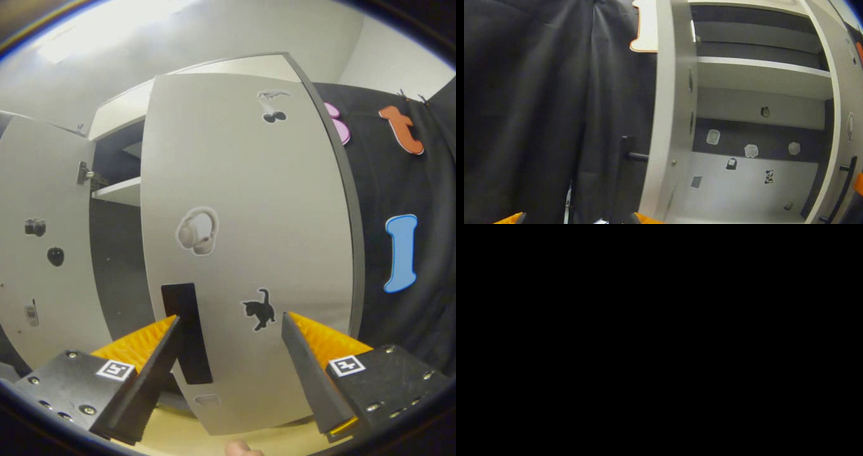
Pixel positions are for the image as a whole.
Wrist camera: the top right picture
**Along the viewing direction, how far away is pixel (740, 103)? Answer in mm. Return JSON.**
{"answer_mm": 648}

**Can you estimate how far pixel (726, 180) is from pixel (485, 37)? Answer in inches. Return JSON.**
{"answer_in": 34.5}

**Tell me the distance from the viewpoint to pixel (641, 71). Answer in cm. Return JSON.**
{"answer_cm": 80.8}

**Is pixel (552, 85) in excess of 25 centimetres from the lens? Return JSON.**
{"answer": true}

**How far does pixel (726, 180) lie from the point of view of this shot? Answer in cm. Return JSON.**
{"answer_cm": 62.5}

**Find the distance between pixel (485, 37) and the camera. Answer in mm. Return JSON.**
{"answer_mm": 369}

